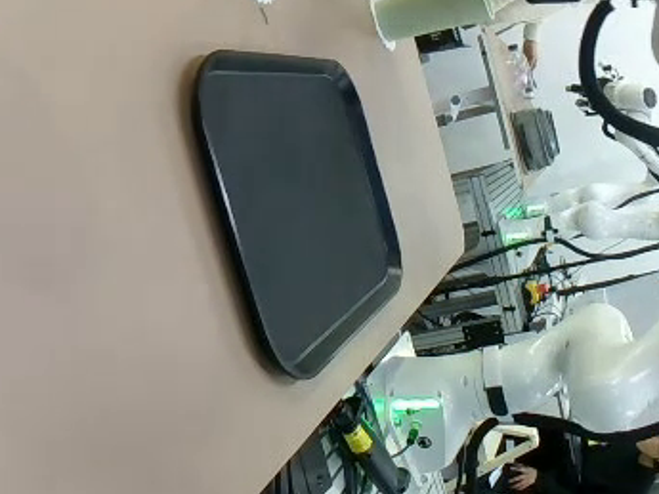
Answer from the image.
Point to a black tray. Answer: <298, 208>
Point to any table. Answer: <4, 363>
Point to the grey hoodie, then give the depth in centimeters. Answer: Not in this picture.
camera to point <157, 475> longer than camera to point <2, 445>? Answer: Yes.
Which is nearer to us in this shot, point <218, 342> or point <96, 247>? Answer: Point <96, 247>.
